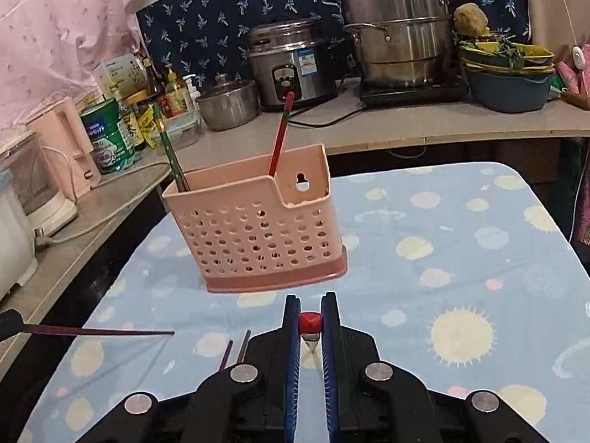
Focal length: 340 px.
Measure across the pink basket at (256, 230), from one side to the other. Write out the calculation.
Physical size ≈ 15.9 cm
Edge pixels: (241, 160), (269, 289)
Size in the image = √((269 - 241)² + (289 - 160)²) = 132 px
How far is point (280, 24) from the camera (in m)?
0.838
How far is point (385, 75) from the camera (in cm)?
79.0
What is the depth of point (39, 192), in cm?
66.2
